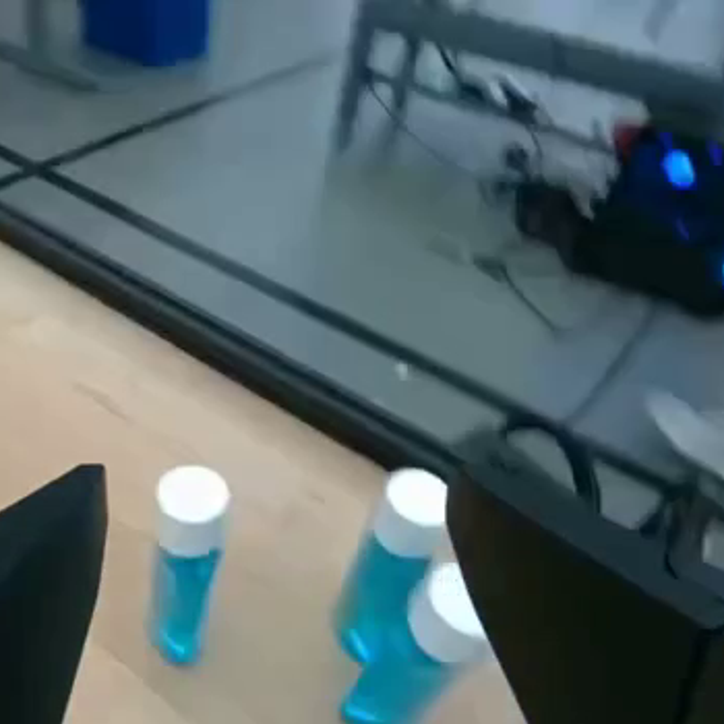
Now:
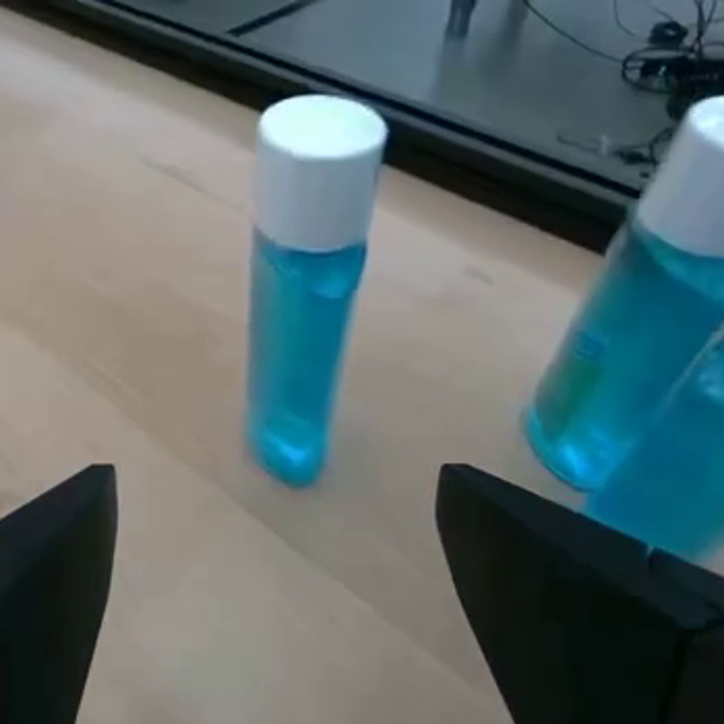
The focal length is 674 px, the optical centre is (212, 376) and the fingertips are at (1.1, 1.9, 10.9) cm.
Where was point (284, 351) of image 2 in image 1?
[173, 600]
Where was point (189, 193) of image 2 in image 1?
[108, 416]
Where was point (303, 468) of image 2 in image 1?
[184, 656]
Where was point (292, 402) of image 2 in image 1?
[177, 629]
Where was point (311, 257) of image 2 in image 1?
[188, 560]
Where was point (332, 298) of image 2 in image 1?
[202, 576]
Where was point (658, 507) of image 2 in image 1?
[386, 694]
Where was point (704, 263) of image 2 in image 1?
[401, 559]
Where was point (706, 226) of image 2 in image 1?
[399, 542]
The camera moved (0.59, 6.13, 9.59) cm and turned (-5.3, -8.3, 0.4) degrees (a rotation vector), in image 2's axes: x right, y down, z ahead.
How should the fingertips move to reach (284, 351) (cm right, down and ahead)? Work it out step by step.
Same point in image 1: (173, 600)
Lens distortion: small
Corrected for the turn = (173, 600) rotated by (5.3, 8.3, -0.4) degrees = (272, 533)
Disparity in y = 533 − 351 = 182 px
Pixels from centre = 533 − 376 = 157 px
Depth = (focal length × move down − pixels from centre × move ahead) ÷ disparity = (674 × 6.13 − 157 × 9.59) ÷ 182 = (4131.62 − 1505.63) ÷ 182 = 2625.99 ÷ 182 = 14.4 cm
Right of the camera = (x − centre x) × depth ÷ focal length = (284 − 212) × 14.4 ÷ 674 = 1.5 cm
Down from the camera = (y − centre y) × depth ÷ focal length = (351 − 376) × 14.4 ÷ 674 = -0.5 cm
From the fingertips = (right, down, depth) − fingertips = (1.5, -0.5, 14.4) − (1.1, 1.9, 10.9) = (0.4, -2.4, 3.5) cm
Would the fingertips close on that exact spot? no
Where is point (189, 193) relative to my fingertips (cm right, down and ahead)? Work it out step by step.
Same point in image 1: (108, 416)
Lens distortion: small
Corrected for the turn = (108, 416) rotated by (5.3, 8.3, -0.4) degrees = (207, 354)
Disparity in y = 354 − 193 = 161 px
Pixels from centre = 354 − 376 = -22 px
Depth = (focal length × move down − pixels from centre × move ahead) ÷ disparity = (674 × 6.13 − (-22) × 9.59) ÷ 161 = (4131.62 − (-210.98)) ÷ 161 = 4342.6 ÷ 161 = 27.0 cm
Right of the camera = (x − centre x) × depth ÷ focal length = (189 − 212) × 27.0 ÷ 674 = -0.9 cm
Down from the camera = (y − centre y) × depth ÷ focal length = (193 − 376) × 27.0 ÷ 674 = -7.3 cm
From the fingertips = (right, down, depth) − fingertips = (-0.9, -7.3, 27.0) − (1.1, 1.9, 10.9) = (-2.0, -9.2, 16.1) cm
Would the fingertips close on that exact spot? no
